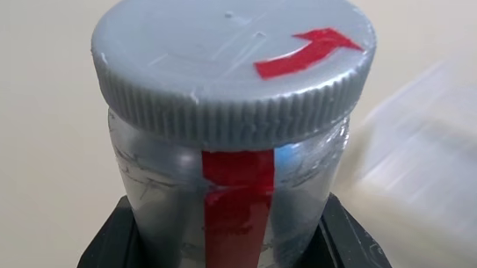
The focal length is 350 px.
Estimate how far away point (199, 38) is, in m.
0.060
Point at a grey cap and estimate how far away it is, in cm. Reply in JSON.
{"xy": [216, 62], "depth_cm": 5.6}
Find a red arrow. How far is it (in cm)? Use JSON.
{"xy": [328, 40], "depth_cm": 5.8}
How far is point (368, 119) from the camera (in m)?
0.269
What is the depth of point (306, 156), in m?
0.062
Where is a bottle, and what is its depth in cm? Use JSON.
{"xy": [232, 76], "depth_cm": 5.3}
